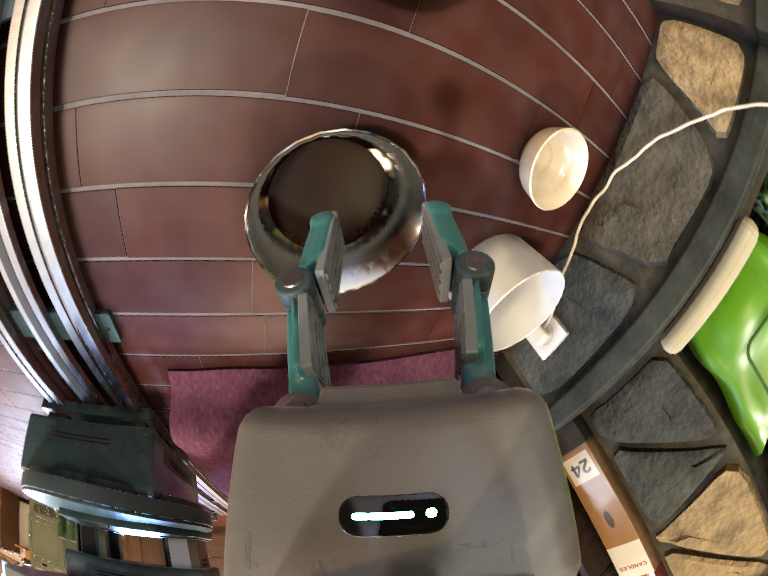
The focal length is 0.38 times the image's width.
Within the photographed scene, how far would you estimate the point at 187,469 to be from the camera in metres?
0.478

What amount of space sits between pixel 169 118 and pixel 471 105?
315 mm

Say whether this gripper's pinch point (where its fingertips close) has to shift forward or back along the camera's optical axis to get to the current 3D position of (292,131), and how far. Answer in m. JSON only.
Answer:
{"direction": "forward", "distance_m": 0.109}

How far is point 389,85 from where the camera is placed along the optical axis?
0.789 ft

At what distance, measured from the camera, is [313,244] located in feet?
0.386

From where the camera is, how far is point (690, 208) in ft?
0.855

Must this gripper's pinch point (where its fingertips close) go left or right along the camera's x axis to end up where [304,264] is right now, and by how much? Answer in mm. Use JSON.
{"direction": "left", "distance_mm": 30}

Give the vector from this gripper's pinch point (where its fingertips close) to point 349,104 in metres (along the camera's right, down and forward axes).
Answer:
(-0.033, -0.156, 0.108)

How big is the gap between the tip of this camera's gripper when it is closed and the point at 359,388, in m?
0.084

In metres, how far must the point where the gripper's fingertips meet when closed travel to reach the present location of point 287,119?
0.192

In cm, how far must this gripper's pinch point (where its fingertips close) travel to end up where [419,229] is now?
17.3

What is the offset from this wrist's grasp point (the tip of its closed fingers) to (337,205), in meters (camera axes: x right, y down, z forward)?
(-0.051, -0.070, 0.176)

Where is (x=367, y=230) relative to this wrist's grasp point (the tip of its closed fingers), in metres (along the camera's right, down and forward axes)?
(-0.019, -0.048, 0.212)

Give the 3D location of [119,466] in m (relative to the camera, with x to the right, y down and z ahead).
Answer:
(-0.431, 0.291, 0.270)

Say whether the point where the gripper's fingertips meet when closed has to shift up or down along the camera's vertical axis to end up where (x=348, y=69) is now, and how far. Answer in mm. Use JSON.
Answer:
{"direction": "up", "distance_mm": 183}

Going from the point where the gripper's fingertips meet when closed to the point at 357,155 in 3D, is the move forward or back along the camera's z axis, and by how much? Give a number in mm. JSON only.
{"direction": "forward", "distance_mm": 145}

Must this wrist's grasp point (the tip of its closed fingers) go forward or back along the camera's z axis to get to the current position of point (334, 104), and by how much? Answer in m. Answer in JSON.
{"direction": "forward", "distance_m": 0.105}

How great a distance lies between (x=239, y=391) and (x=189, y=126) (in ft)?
1.325

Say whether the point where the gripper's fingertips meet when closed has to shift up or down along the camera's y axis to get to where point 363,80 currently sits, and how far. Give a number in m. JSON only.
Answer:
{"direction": "up", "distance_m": 0.177}

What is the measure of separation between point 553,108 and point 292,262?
400mm
